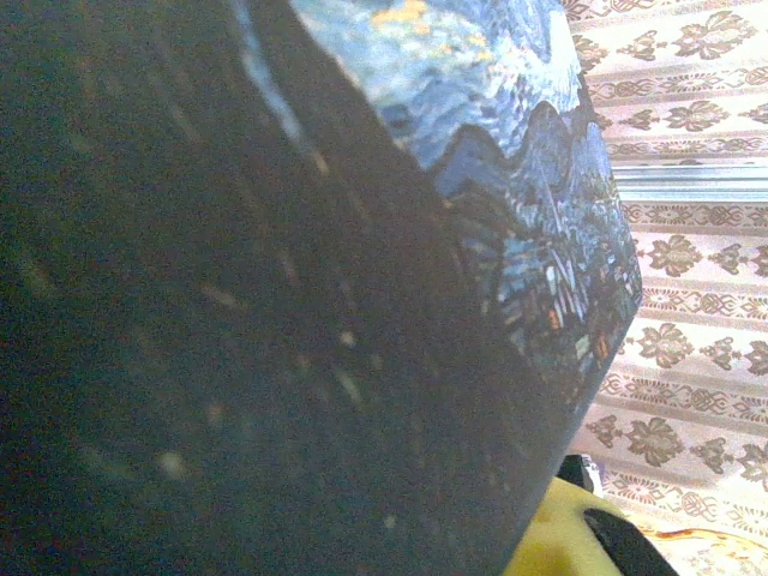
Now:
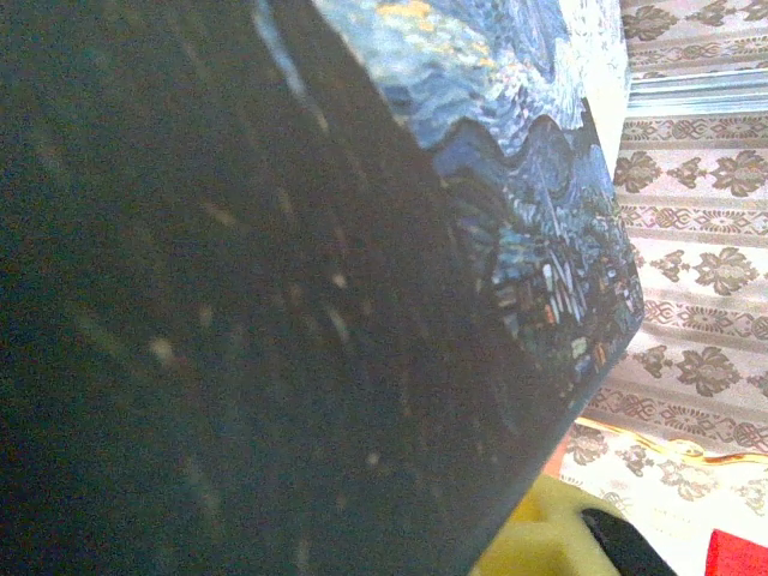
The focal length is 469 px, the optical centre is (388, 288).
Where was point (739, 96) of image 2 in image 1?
[667, 188]
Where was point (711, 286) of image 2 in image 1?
[653, 359]
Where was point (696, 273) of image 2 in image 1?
[640, 346]
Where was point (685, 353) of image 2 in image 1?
[634, 423]
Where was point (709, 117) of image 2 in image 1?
[643, 203]
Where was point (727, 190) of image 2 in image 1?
[663, 270]
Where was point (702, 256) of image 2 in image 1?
[644, 330]
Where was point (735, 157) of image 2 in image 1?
[667, 241]
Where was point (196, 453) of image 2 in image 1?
out of view
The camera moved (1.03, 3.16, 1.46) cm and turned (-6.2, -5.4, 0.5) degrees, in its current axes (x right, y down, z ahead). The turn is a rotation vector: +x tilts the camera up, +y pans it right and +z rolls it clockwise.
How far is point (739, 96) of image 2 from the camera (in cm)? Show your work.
Match in image 1: (667, 188)
Lens distortion: small
Without the rotation = (667, 188) rotated by (6.2, 5.4, -0.5) degrees = (740, 122)
Disparity in y = 122 - 96 = 26 px
Pixels from centre = 122 - 288 = -166 px
Depth = (focal length · move down - pixels from centre · move ahead) / disparity = (469 · 3.16 - (-166) · 1.46) / 26 = (1482.04 - (-242.36)) / 26 = 1724.4 / 26 = 66.3 cm
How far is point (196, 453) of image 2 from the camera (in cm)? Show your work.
Match in image 1: out of view, so can't triangulate
Depth ≈ 3.9 cm
